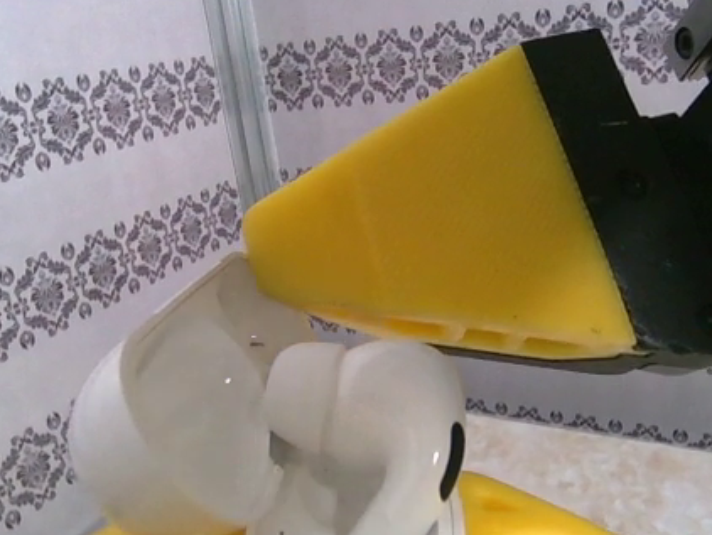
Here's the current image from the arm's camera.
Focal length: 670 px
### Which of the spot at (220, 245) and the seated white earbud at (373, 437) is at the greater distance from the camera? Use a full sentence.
Out of the spot at (220, 245) and the seated white earbud at (373, 437), the one further from the camera is the spot at (220, 245).

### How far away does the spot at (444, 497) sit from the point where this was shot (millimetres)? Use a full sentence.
The spot at (444, 497) appears at a camera distance of 78 mm.

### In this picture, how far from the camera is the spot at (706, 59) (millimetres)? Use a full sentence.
The camera's distance to the spot at (706, 59) comes out to 120 mm.

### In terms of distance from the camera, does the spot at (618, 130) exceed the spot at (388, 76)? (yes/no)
no

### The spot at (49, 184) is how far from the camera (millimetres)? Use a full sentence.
The distance between the lens and the spot at (49, 184) is 550 mm.

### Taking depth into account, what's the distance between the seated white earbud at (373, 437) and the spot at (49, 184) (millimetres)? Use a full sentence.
A string stretched from the seated white earbud at (373, 437) to the spot at (49, 184) would measure 546 mm.

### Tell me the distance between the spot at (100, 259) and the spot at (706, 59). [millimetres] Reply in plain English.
Straight-line distance, the spot at (100, 259) to the spot at (706, 59): 563 mm.

